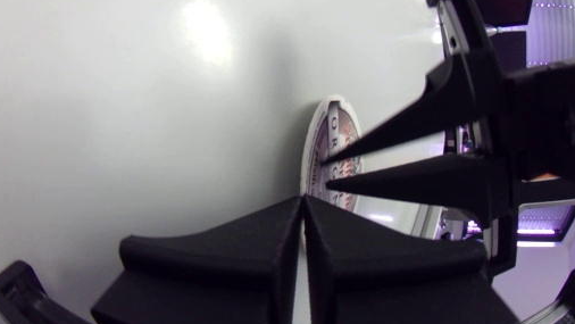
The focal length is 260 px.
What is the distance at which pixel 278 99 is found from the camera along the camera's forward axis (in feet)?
0.405

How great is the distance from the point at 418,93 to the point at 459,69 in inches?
11.74

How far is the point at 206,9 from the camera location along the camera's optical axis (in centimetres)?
8.7

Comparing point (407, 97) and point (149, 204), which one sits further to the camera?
point (407, 97)

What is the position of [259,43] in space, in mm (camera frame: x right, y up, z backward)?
(-13, 54, -111)

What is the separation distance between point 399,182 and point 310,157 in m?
0.044

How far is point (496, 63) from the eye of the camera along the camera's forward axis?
8.0cm

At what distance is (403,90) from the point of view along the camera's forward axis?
0.918ft

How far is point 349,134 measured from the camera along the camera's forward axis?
0.166m

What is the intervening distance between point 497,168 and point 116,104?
151mm

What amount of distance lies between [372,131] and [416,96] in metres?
0.278

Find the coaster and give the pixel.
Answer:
(326, 147)

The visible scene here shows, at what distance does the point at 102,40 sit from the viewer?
0.197ft

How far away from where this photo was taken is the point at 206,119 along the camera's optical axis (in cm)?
9.5

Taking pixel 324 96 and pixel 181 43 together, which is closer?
pixel 181 43

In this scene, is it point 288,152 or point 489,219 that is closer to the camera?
point 489,219

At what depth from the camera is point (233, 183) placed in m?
0.107

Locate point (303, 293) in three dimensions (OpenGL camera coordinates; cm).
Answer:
(1.0, -8.6, -15.3)
